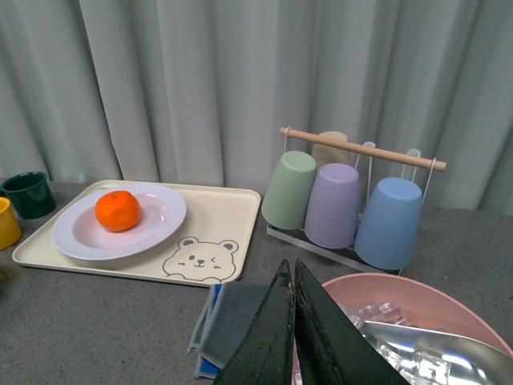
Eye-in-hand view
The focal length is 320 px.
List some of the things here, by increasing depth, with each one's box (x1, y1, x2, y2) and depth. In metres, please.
metal scoop: [359, 322, 513, 385]; 0.274 m
pink bowl: [323, 273, 513, 356]; 0.342 m
blue cup: [354, 177, 422, 270]; 0.400 m
gray cloth: [188, 282, 269, 376]; 0.400 m
purple cup: [305, 163, 361, 249]; 0.430 m
green cup: [261, 151, 317, 230]; 0.478 m
cup drying rack: [267, 127, 446, 275]; 0.521 m
white plate: [52, 183, 186, 261]; 0.546 m
beige bear tray: [13, 180, 261, 286]; 0.548 m
orange fruit: [95, 190, 140, 232]; 0.553 m
yellow mug: [0, 197, 22, 250]; 0.554 m
green cup: [0, 172, 56, 219]; 0.607 m

